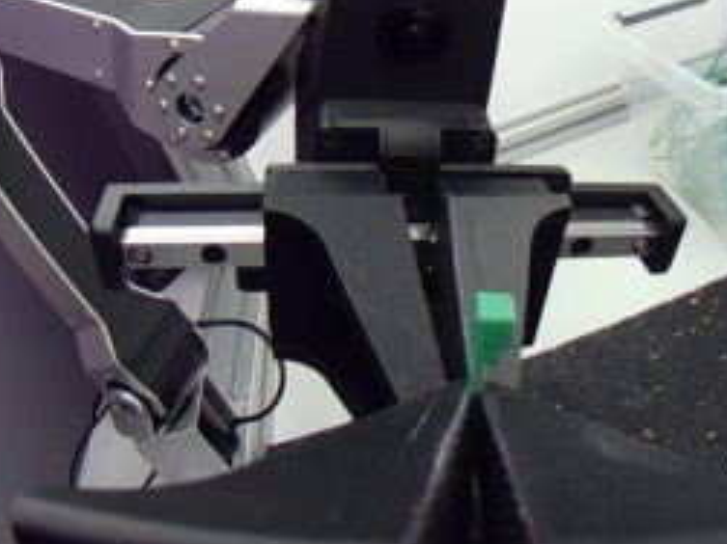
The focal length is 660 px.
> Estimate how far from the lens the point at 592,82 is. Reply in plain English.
77.5 cm.
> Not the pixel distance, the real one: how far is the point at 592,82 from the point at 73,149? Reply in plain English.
About 164.2 cm, straight-line.
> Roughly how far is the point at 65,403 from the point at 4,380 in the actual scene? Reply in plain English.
22.9 cm
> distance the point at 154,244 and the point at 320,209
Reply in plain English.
approx 4.8 cm
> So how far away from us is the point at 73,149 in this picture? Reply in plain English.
Roughly 189.0 cm from the viewpoint.
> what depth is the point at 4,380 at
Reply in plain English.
It's roughly 152.3 cm from the lens.
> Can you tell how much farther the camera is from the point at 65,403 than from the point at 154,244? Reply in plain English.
Roughly 155.3 cm farther from the camera.
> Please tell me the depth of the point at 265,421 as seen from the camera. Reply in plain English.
Roughly 55.2 cm from the viewpoint.
